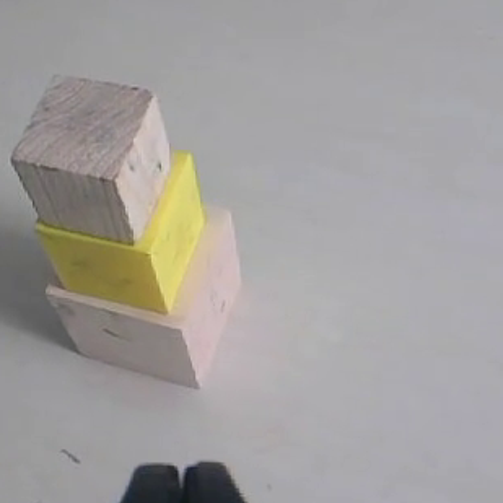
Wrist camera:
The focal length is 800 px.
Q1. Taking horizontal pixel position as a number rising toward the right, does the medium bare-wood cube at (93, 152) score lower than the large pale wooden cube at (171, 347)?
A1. yes

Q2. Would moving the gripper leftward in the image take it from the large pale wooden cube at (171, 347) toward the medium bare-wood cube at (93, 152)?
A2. yes

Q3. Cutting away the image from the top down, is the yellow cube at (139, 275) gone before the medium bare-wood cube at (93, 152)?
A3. no

